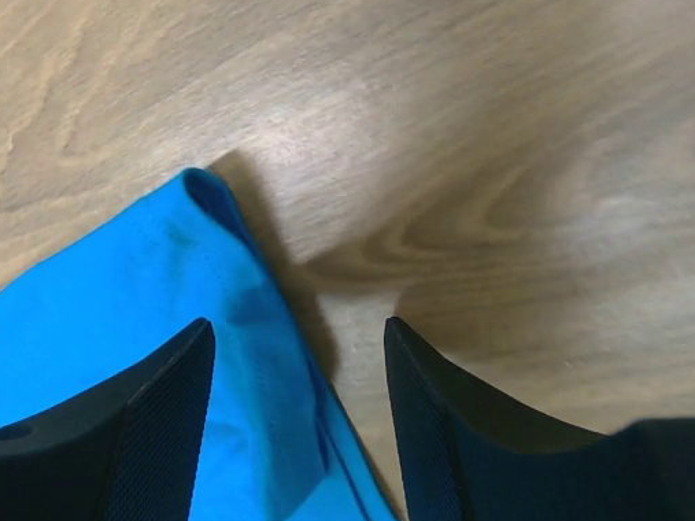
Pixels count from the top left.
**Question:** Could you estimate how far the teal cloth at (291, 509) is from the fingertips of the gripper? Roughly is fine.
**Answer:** ~7 centimeters

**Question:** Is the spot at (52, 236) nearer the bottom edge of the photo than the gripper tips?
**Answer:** no

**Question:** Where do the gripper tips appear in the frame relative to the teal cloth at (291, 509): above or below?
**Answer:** above

